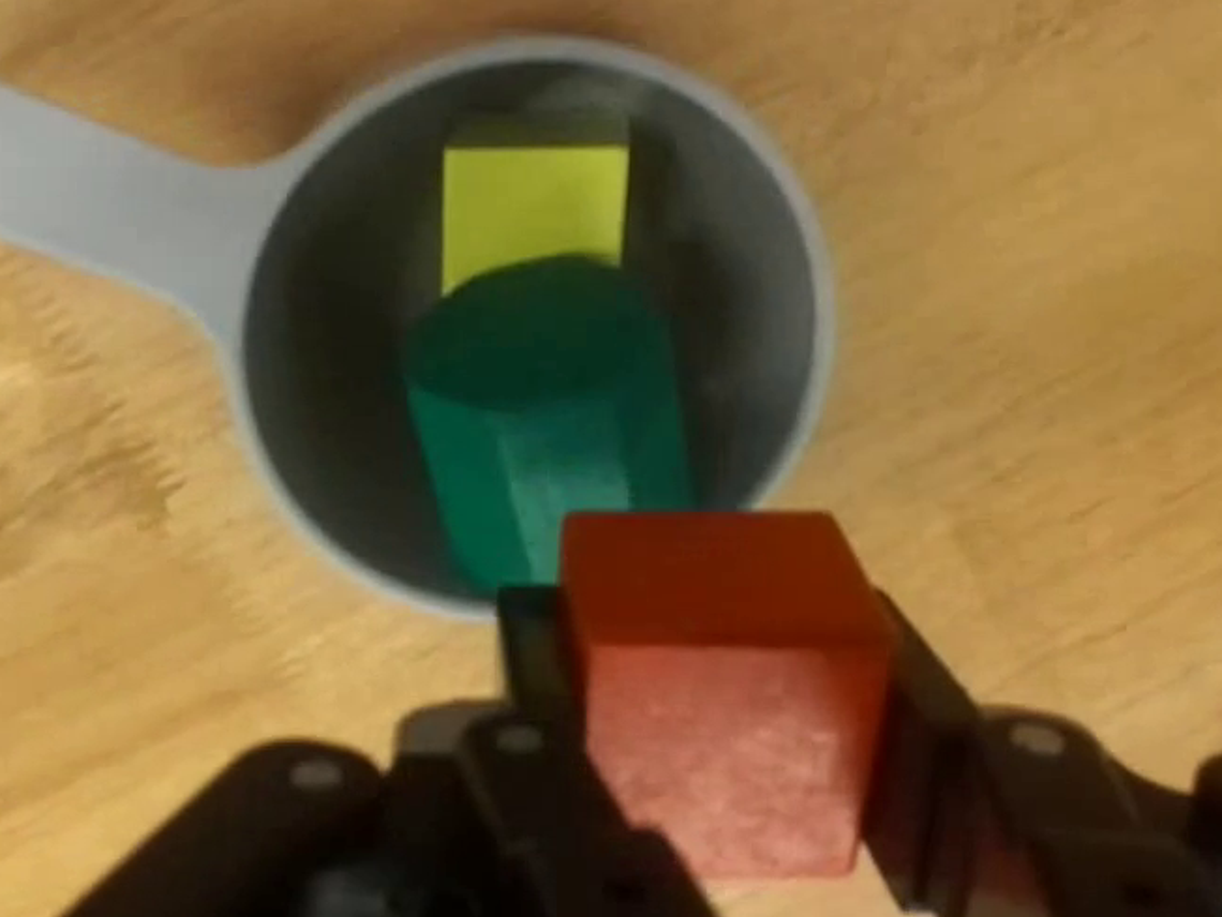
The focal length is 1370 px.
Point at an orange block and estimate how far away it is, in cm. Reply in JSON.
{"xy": [730, 758], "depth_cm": 14.5}
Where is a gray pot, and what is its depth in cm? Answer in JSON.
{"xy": [85, 194], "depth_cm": 17.9}
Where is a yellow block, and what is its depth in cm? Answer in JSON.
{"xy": [533, 199], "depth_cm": 20.4}
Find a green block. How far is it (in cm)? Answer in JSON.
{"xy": [550, 420], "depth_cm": 18.5}
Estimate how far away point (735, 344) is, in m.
0.219
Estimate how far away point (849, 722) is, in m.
0.145
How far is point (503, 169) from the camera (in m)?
0.201
